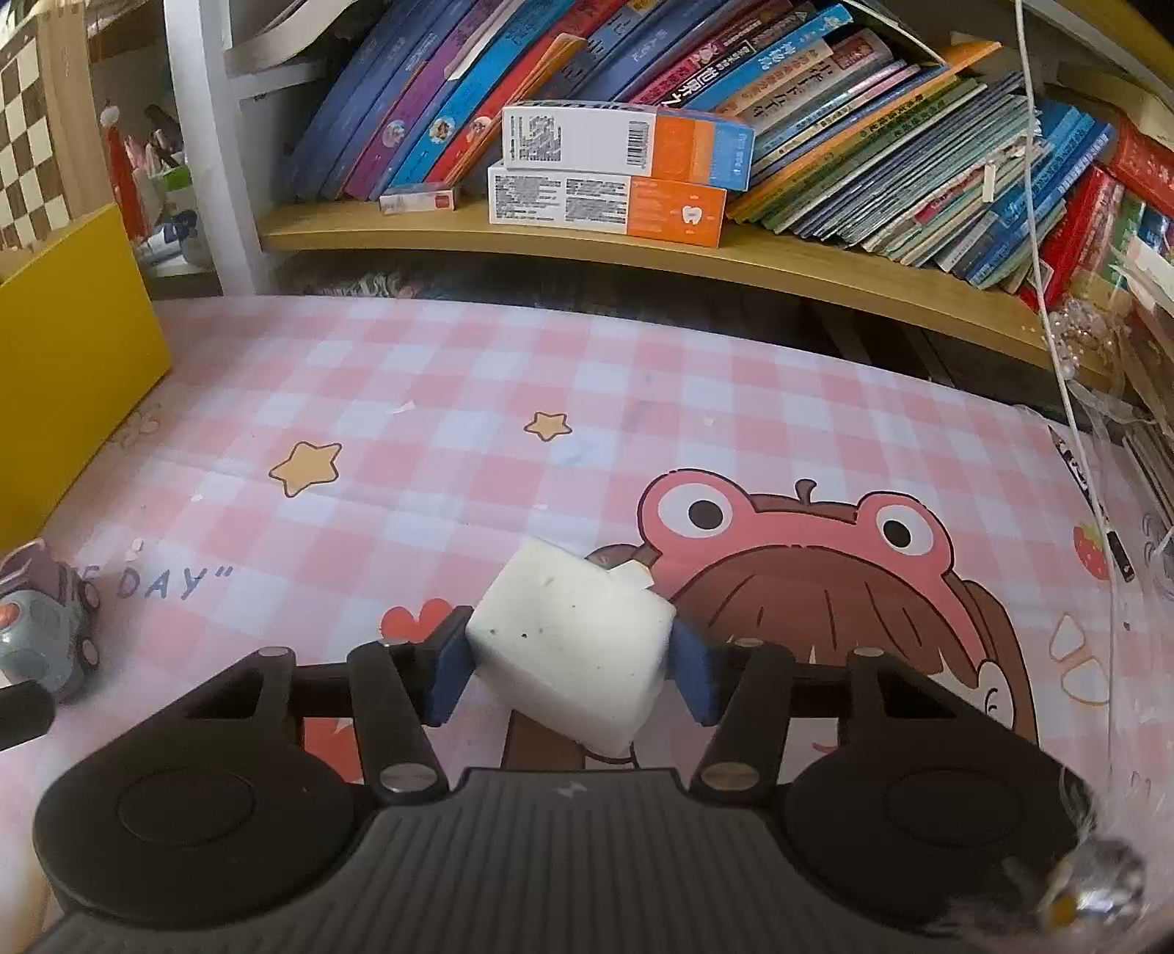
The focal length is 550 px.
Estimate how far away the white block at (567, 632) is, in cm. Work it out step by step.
Actual size: about 5.0 cm
Opposite edges: (486, 592), (663, 680)
Apparent size = sqrt((663 - 486)^2 + (680 - 592)^2) = 198 px
Depth = focal length * actual size / apparent size = 550 * 5.0 / 198 = 13.9 cm
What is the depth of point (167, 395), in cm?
26.8
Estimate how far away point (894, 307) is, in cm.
28.5
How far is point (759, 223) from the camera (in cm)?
34.0
